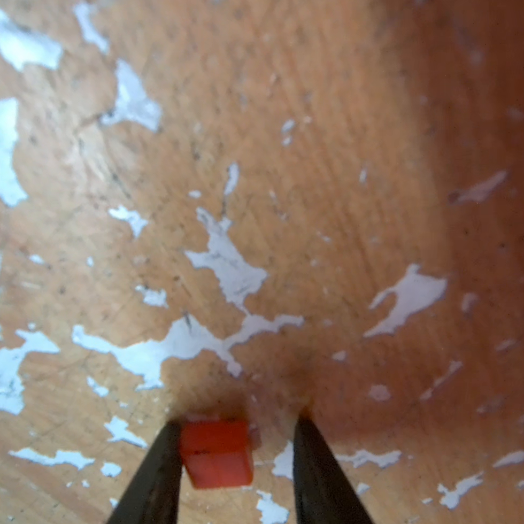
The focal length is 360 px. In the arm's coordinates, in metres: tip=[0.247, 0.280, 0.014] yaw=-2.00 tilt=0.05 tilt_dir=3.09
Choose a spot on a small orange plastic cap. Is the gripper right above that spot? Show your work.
Small orange plastic cap: at (216, 453)
Going straight down, the gripper lands at: (240, 442)
Offset right in the image ≈ -0.006 m
Offset up in the image ≈ 0.003 m
Image right, in the arm's axes = (cos(yaw), sin(yaw)) = (cos(-2.00), sin(-2.00)) = (-0.416, -0.909)
Image up, in the arm's axes = (-sin(yaw), cos(yaw)) = (0.909, -0.416)
Move = offset right * image right + offset up * image up = -0.006 * (-0.416, -0.909) + 0.003 * (0.909, -0.416) = (0.005, 0.004) m
Target = tip + move = (0.247, 0.280) + (0.005, 0.004) = (0.252, 0.284) m
Distance to move = sqrt(0.005^2 + 0.004^2) = 0.006 m
Lined up (within 0.02 m)? 0.006 < 0.02, so yes
